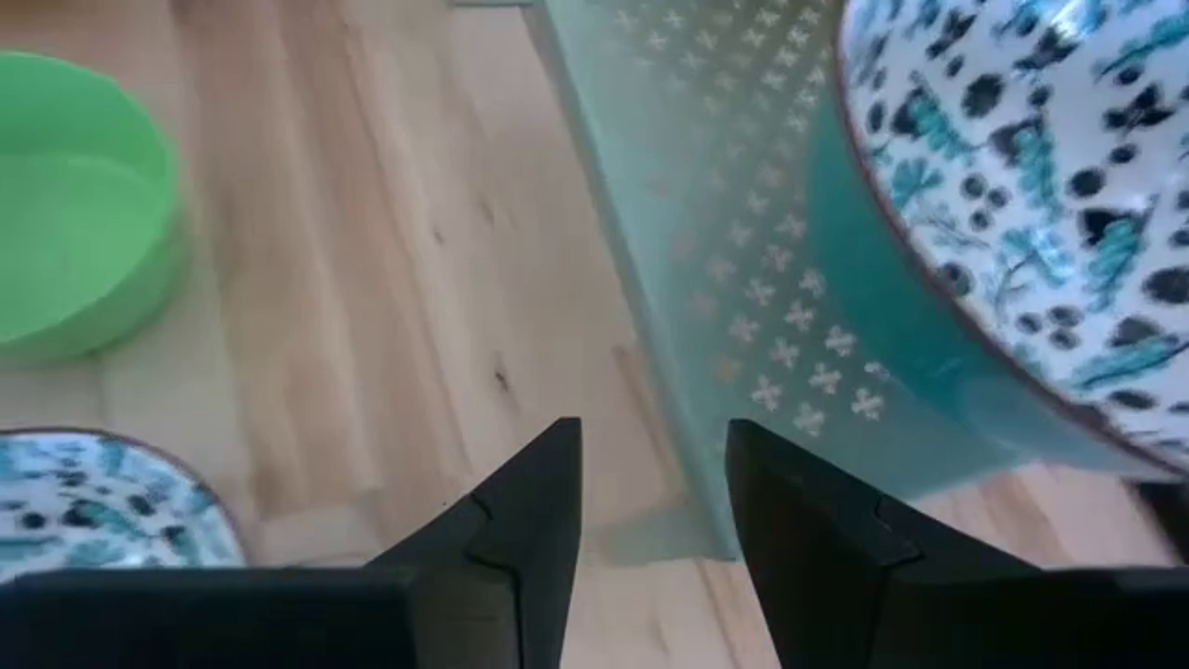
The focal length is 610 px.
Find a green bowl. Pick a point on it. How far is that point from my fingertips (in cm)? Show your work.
Where the fingertips would meet: at (654, 445), depth ≈ 10.9 cm
Green bowl: at (93, 242), depth ≈ 24.5 cm
Ahead = object depth − fingertip depth = 24.5 − 10.9 = 13.6 cm
Right of the fingertips ≈ -21.6 cm
Down from the fingertips ≈ -5.9 cm
Distance = √(ahead² + right² + down²) = √(13.6² + (-21.6)² + (-5.9)²) = 26.2 cm
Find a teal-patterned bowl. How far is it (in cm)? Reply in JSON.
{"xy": [104, 504], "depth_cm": 19.0}
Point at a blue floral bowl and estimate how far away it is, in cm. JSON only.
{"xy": [1000, 175], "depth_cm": 15.1}
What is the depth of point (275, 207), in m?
0.27
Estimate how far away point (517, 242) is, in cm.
29.0
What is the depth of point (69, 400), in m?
0.22
